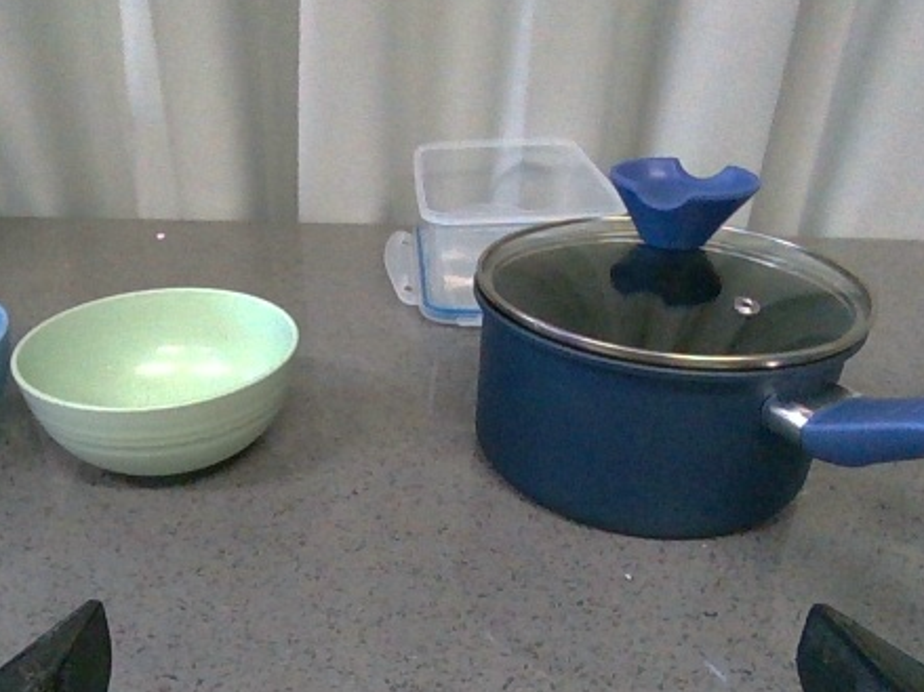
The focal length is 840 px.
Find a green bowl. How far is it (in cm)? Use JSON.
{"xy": [154, 383], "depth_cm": 45.5}
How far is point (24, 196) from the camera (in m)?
0.767
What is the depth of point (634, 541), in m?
0.356
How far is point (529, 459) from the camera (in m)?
0.372
